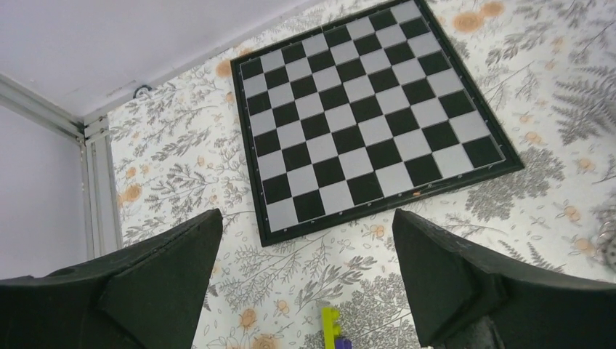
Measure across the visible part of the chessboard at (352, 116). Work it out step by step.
Real size ≈ 31.3 cm
Opposite edges: (246, 149), (472, 80)
Size in pixels = √((472 - 246)² + (149 - 80)²) = 236 px
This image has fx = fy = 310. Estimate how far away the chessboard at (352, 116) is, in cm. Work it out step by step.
Distance from the camera = focal length × real size / size in pixels = 310 × 31.3 / 236 = 41.1 cm
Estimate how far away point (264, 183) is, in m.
0.412
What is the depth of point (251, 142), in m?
0.442
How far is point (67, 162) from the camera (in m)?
0.552
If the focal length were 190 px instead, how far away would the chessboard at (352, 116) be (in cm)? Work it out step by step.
Distance from the camera = focal length × real size / size in pixels = 190 × 31.3 / 236 = 25.2 cm
